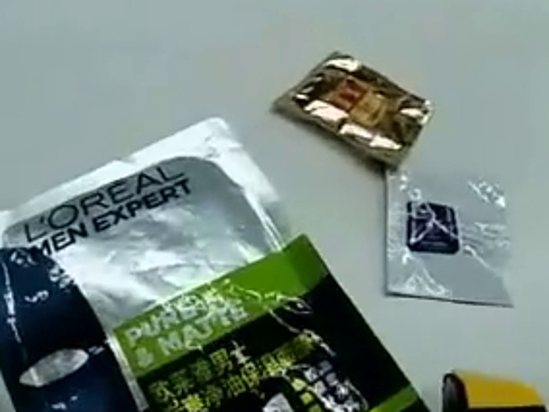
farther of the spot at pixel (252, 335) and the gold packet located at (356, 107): The gold packet located at (356, 107).
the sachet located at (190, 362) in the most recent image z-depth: 12 cm.
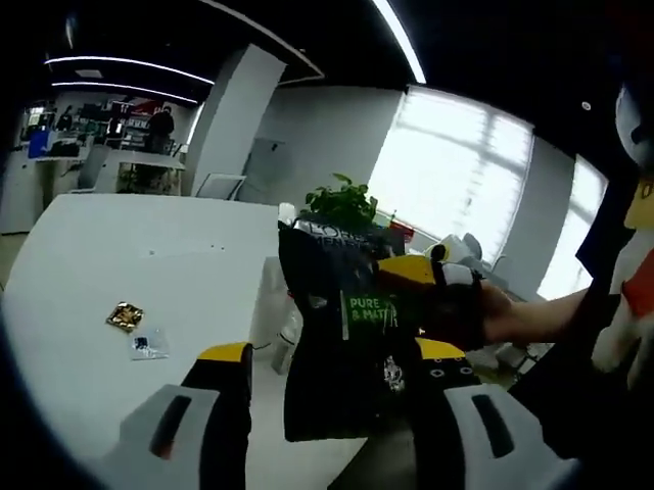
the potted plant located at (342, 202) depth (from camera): 100 cm.
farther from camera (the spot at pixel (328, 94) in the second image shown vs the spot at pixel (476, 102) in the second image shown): The spot at pixel (328, 94) in the second image shown.
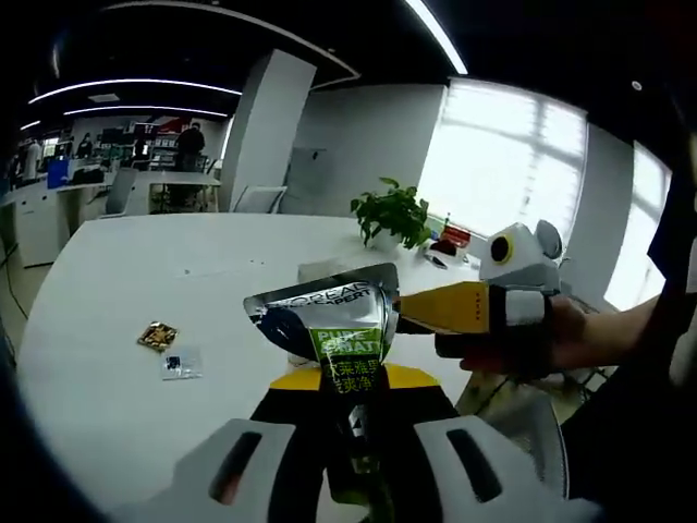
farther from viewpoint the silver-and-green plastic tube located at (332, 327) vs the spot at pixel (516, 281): The spot at pixel (516, 281).
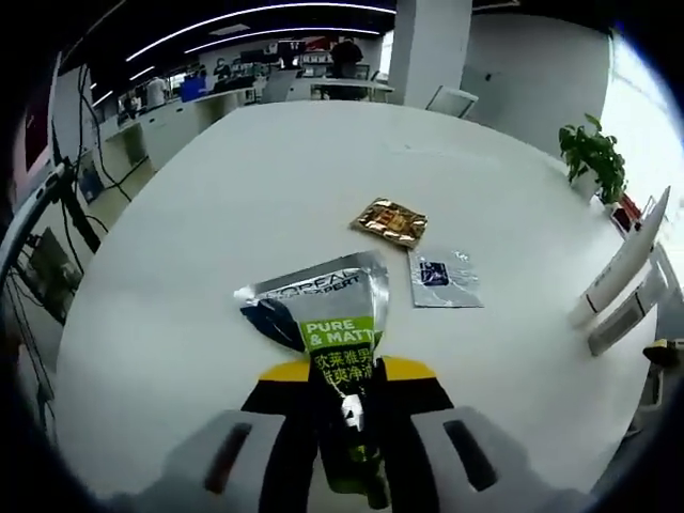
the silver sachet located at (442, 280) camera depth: 17 cm.
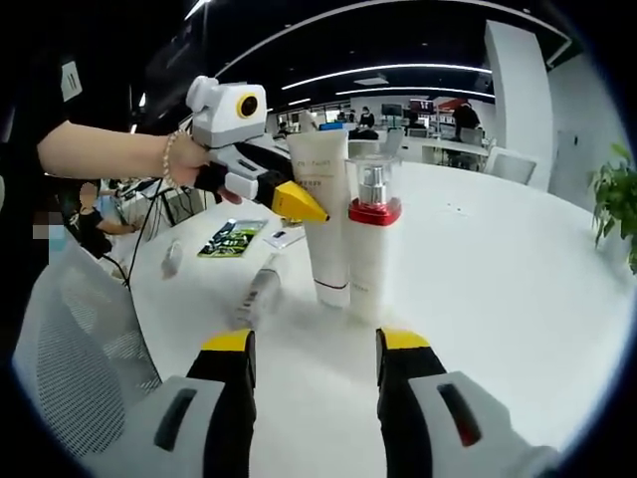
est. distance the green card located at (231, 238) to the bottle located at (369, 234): 35 cm.
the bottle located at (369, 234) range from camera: 16 cm.
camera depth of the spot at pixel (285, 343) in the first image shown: 13 cm.
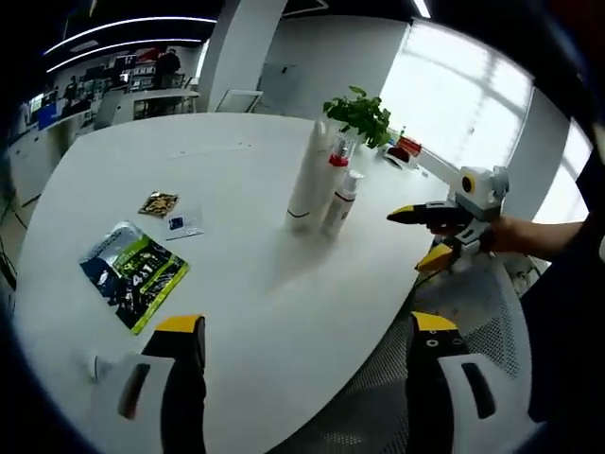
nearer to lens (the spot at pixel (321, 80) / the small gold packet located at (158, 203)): The small gold packet located at (158, 203).
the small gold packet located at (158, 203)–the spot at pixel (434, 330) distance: 40 cm.
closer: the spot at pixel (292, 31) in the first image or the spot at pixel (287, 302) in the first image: The spot at pixel (287, 302) in the first image.
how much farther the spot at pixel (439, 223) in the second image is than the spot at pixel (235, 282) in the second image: 171 cm.
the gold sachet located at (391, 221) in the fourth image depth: 22 cm.
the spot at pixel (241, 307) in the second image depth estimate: 41 cm.
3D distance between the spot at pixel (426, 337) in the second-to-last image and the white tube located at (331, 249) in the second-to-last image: 14 cm.
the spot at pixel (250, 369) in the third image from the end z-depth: 11 cm.
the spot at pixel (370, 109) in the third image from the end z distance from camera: 65 cm.
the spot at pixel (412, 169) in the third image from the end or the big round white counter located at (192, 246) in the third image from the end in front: The big round white counter located at (192, 246) in the third image from the end.
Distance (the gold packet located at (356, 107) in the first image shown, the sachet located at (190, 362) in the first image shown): 14 cm.
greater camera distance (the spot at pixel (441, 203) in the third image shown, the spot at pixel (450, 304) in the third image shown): The spot at pixel (441, 203) in the third image shown.
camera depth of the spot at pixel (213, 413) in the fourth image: 9 cm.
